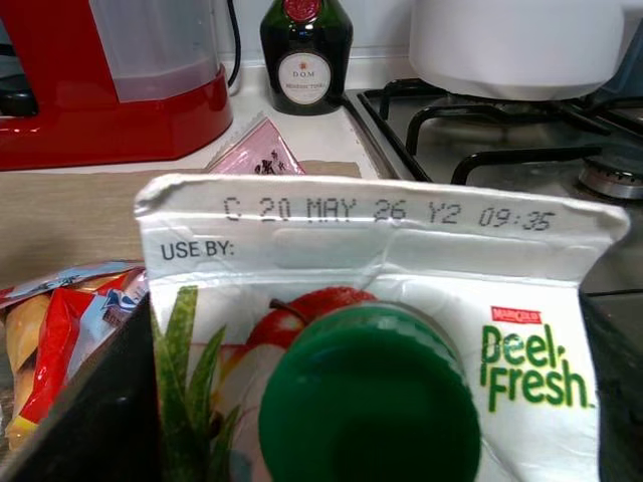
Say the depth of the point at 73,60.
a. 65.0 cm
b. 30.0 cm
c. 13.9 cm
b
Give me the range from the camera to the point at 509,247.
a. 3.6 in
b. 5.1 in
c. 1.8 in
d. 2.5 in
d
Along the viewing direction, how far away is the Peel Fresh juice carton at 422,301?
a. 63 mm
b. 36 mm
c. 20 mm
a
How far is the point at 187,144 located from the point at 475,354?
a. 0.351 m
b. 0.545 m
a
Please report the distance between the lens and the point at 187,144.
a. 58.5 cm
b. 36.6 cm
b
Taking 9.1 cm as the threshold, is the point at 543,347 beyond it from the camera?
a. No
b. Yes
a
